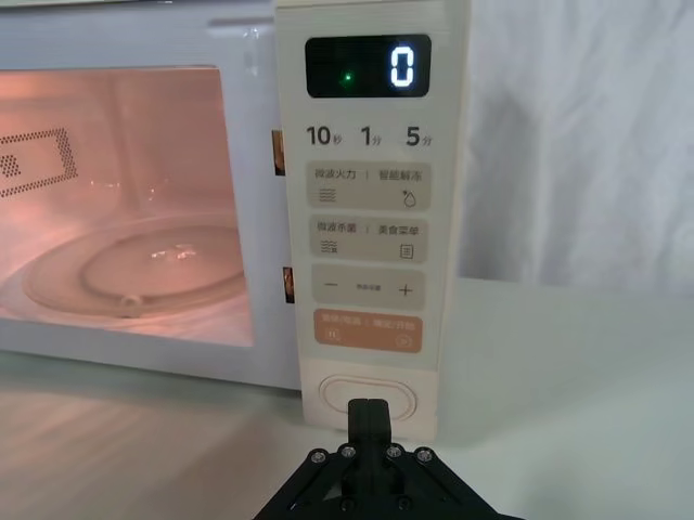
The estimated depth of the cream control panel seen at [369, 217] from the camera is 204 mm.
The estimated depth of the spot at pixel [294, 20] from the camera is 175 mm.
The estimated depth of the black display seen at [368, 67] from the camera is 177 mm.
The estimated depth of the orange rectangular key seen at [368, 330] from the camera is 231 mm.
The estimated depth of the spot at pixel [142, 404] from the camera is 302 mm.
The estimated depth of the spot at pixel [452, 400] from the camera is 305 mm.
